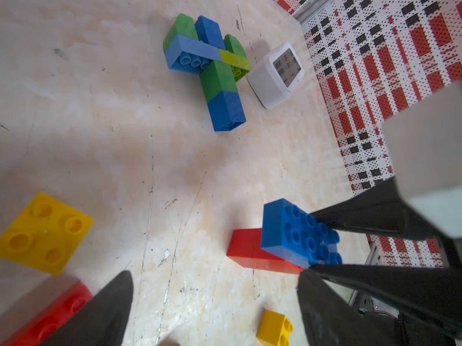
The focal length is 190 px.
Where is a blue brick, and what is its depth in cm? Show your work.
Pixel: (224, 106)
Edge pixels: (210, 115), (242, 106)
Size in the image = sqrt((242 - 210)**2 + (115 - 106)**2) = 33 px
True size ~ 4.2 cm
Distance from the camera = focal length * true size / size in the image = 190 * 4.2 / 33 = 24.2 cm
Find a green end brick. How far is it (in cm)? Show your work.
Pixel: (216, 76)
Edge pixels: (201, 84), (233, 74)
Size in the image = sqrt((233 - 201)**2 + (84 - 74)**2) = 34 px
True size ~ 4.3 cm
Distance from the camera = focal length * true size / size in the image = 190 * 4.3 / 34 = 24.0 cm
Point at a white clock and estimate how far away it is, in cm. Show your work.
Pixel: (274, 77)
Edge pixels: (264, 56), (290, 95)
Size in the image = sqrt((290 - 264)**2 + (95 - 56)**2) = 47 px
True size ~ 7.3 cm
Distance from the camera = focal length * true size / size in the image = 190 * 7.3 / 47 = 29.5 cm
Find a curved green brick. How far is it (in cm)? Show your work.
Pixel: (234, 47)
Edge pixels: (225, 35), (239, 55)
Size in the image = sqrt((239 - 225)**2 + (55 - 35)**2) = 24 px
True size ~ 3.3 cm
Distance from the camera = focal length * true size / size in the image = 190 * 3.3 / 24 = 26.1 cm
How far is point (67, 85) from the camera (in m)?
0.16
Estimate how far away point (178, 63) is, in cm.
23.7
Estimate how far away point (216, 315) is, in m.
0.20
